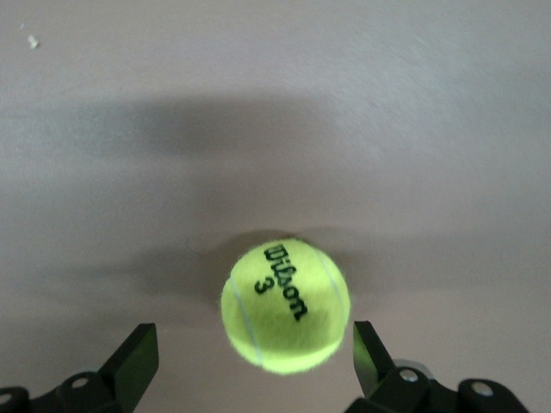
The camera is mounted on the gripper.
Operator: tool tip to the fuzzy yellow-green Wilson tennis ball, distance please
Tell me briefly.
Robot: Around 26 mm, I'd say.
